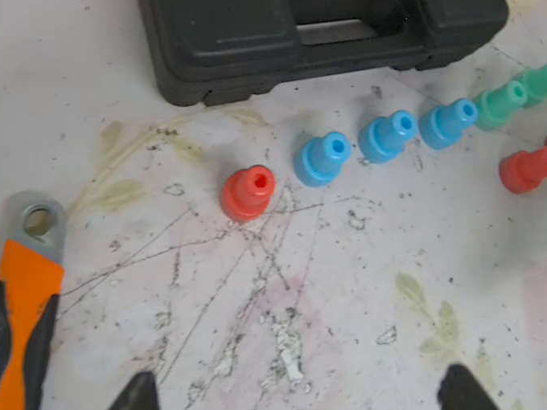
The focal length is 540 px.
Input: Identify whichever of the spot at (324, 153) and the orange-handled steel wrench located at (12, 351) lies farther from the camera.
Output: the spot at (324, 153)
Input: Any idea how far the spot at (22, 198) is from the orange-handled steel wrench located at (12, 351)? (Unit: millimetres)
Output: 68 millimeters
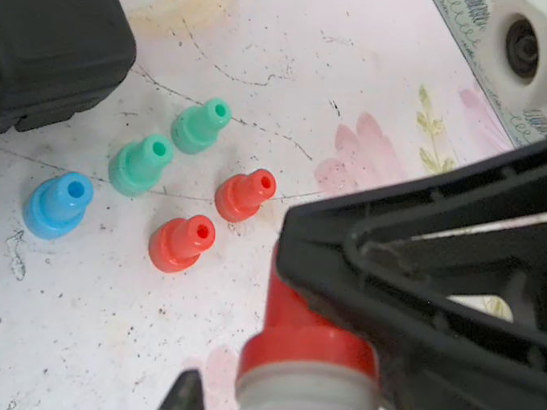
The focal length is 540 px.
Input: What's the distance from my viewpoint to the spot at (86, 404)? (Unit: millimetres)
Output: 282 millimeters
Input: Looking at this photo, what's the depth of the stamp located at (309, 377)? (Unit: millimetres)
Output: 101 millimeters
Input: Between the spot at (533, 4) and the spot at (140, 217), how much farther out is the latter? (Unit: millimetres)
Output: 171 millimeters
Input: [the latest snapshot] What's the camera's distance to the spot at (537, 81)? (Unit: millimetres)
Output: 155 millimeters
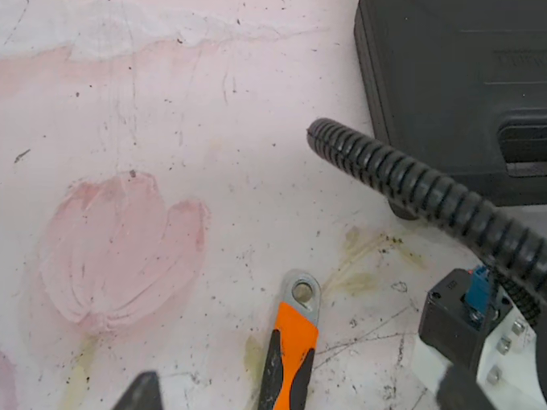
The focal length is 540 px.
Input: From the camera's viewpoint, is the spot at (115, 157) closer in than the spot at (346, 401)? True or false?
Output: false
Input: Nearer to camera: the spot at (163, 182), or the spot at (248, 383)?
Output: the spot at (248, 383)
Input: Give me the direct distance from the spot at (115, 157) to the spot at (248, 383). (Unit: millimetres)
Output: 179 millimeters
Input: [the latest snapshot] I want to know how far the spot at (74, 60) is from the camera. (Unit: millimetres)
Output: 450 millimeters
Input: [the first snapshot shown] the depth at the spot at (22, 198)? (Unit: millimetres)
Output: 283 millimeters
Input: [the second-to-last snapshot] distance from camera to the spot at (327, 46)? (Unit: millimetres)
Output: 458 millimeters
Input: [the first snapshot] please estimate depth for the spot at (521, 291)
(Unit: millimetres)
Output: 368 millimeters
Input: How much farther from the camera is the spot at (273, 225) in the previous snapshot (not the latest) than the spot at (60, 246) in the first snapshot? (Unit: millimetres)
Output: 98 millimeters
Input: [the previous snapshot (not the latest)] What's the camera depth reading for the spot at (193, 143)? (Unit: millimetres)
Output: 336 millimeters
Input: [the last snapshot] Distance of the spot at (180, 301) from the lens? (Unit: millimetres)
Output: 371 millimeters
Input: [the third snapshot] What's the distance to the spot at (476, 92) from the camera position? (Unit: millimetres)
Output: 377 millimeters
